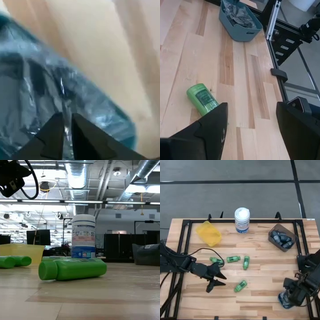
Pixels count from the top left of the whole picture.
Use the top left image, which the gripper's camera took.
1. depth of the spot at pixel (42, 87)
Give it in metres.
0.141 metres
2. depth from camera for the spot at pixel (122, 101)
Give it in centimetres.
20.0 centimetres
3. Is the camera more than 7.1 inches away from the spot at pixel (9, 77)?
Nope
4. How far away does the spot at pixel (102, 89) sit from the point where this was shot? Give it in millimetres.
195 millimetres
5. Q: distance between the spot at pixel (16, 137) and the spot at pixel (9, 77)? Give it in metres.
0.050 metres
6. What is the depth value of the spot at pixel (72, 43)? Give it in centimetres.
18.2 centimetres
